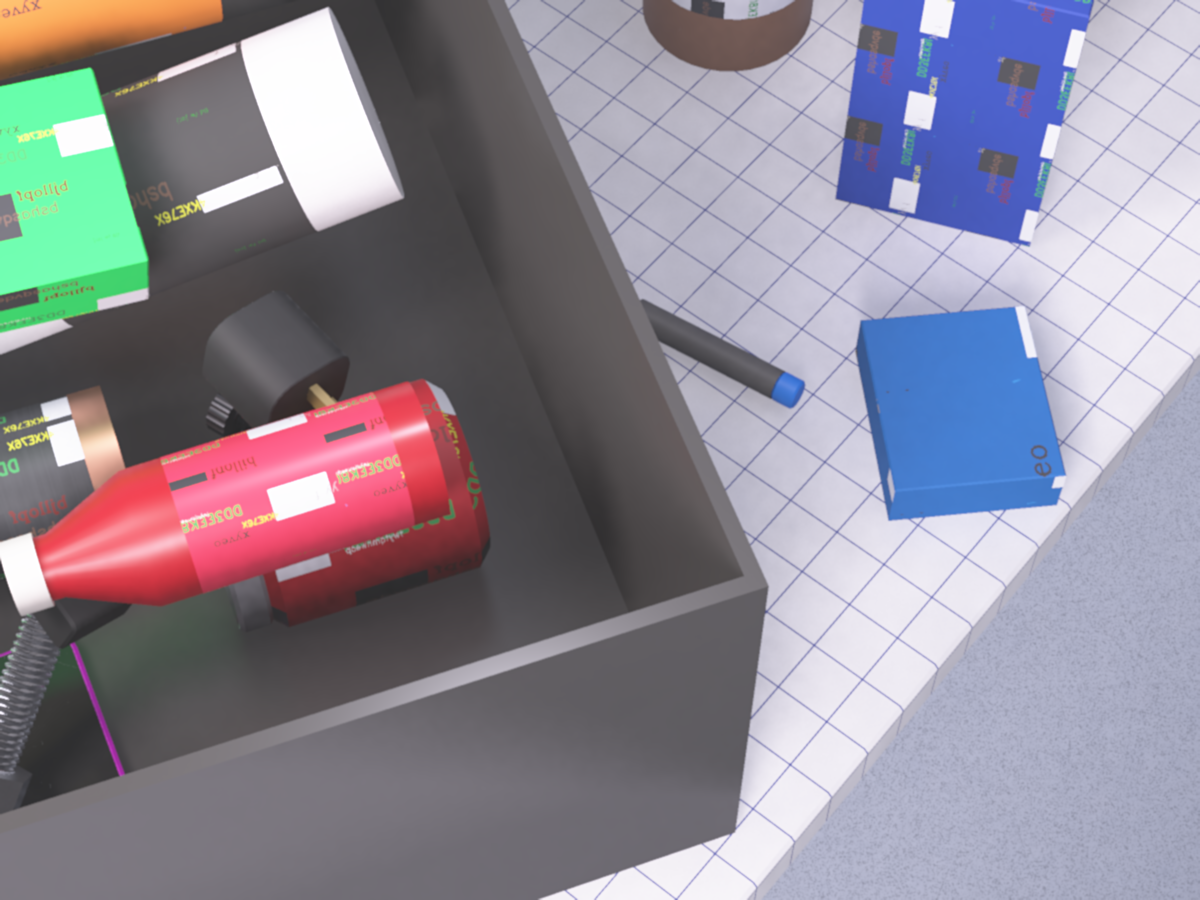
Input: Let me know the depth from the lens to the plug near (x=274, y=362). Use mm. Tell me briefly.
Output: The depth of the plug near (x=274, y=362) is 1023 mm.
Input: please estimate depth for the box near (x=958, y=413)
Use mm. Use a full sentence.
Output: The image puts the box near (x=958, y=413) at a depth of 1132 mm.
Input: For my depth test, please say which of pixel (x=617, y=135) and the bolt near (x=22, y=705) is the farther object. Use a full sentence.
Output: Of pixel (x=617, y=135) and the bolt near (x=22, y=705), the one with the larger depth is pixel (x=617, y=135).
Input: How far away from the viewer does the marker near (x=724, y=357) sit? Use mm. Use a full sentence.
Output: From the lens, the marker near (x=724, y=357) is about 1163 mm away.
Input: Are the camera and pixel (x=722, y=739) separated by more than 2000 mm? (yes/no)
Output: no
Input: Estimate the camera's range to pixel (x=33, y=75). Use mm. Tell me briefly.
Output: From the lens, pixel (x=33, y=75) is about 1262 mm away.
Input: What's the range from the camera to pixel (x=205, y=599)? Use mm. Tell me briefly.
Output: The z-distance from the camera to pixel (x=205, y=599) is 1108 mm.
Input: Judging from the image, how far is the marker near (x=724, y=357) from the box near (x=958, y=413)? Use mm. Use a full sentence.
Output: The real-world distance between the marker near (x=724, y=357) and the box near (x=958, y=413) is approximately 112 mm.
